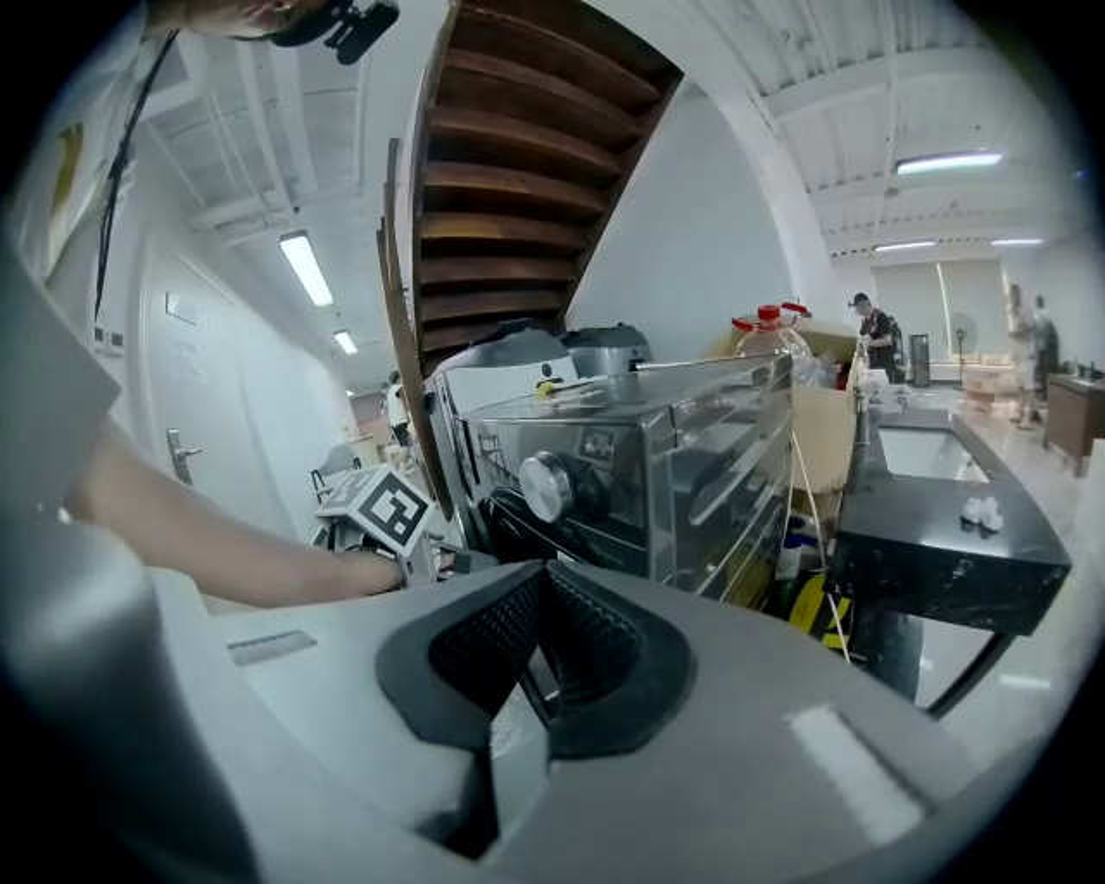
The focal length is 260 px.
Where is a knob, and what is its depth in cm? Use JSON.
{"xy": [546, 486], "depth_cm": 21.4}
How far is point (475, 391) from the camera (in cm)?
87.7
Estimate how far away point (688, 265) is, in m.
1.140
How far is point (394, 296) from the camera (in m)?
1.574
